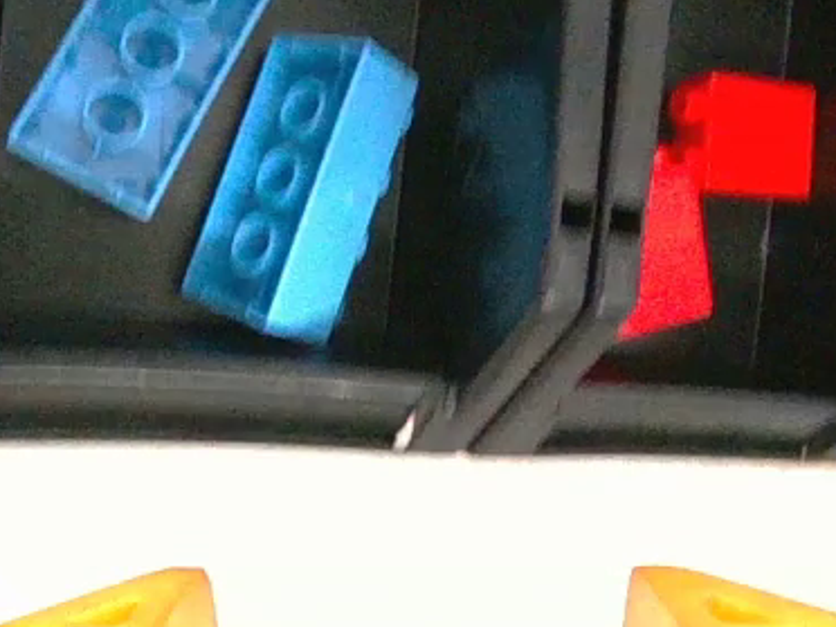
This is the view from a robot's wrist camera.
Pushing the small blue brick @ (138, 70) from its right side in the image, would it travel toward the middle or the edge of the photo?
the edge

Which direction, left or right, would you tug the small blue brick @ (138, 70) to get it nearer the middle of the image?
right

